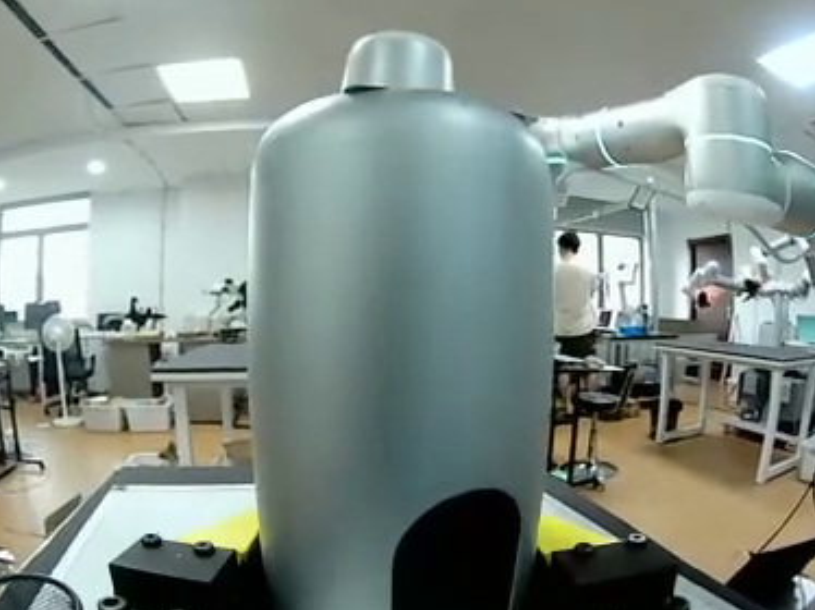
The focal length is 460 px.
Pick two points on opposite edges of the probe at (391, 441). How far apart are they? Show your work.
True span ~ 5.2 cm
Opposite edges: (256, 441), (545, 441)
Span in the image = 545 - 256 = 289 px
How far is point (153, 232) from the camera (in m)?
4.717
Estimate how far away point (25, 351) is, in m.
2.202
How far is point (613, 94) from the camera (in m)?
2.923
